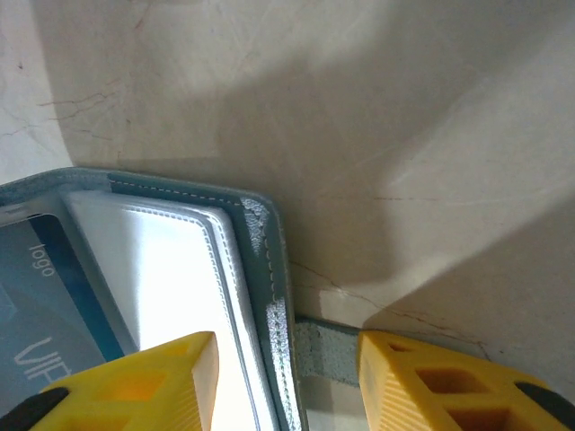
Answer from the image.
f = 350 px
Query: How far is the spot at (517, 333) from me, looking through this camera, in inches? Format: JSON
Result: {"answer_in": 2.8}
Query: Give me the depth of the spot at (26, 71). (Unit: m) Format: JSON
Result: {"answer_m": 0.100}
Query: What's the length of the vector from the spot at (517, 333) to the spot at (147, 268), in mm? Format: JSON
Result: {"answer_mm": 94}
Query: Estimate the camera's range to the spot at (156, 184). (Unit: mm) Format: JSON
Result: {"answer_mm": 90}
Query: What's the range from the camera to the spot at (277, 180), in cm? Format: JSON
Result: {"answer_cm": 7.8}
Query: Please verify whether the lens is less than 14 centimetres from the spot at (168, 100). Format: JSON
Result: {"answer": true}
